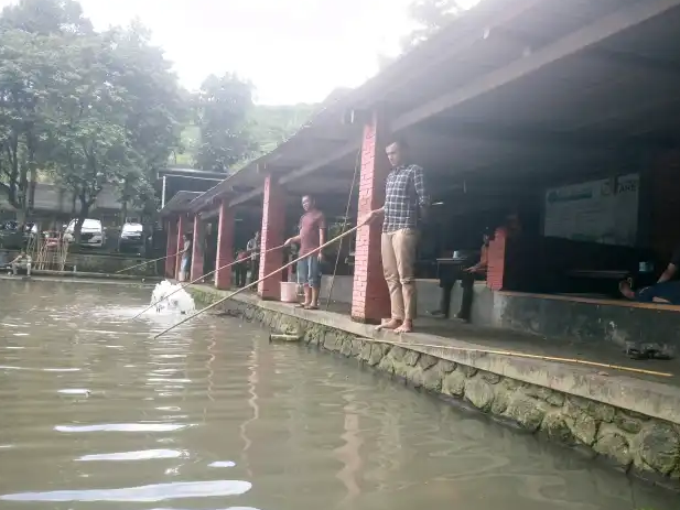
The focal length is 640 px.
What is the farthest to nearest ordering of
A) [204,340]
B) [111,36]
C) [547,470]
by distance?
[111,36], [204,340], [547,470]

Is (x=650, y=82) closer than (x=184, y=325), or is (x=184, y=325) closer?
(x=650, y=82)

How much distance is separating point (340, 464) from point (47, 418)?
1911 mm

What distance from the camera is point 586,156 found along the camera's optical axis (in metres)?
8.81

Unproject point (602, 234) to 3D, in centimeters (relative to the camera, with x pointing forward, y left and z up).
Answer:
(956, -392, 31)

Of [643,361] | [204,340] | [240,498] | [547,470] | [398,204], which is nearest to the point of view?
[240,498]

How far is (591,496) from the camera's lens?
10.5 ft

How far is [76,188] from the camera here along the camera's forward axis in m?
24.7

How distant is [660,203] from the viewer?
27.9ft

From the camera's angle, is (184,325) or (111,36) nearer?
(184,325)

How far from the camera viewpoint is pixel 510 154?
29.0ft

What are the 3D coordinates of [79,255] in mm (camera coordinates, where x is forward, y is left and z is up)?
(24295, 9838, -1)

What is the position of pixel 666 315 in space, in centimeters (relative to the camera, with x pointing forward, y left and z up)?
(547, -279, -52)

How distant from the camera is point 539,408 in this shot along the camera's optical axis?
4.25 m

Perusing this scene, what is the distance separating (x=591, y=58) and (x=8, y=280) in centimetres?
1805

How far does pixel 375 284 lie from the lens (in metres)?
7.09

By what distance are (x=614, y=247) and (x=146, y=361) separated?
6.04m

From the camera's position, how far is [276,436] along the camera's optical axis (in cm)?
392

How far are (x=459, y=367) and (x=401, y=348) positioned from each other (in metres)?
0.97

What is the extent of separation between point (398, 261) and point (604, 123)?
10.5 ft

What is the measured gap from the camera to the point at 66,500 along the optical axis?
274 centimetres

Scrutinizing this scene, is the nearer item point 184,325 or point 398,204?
point 398,204

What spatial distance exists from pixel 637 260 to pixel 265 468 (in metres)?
6.90
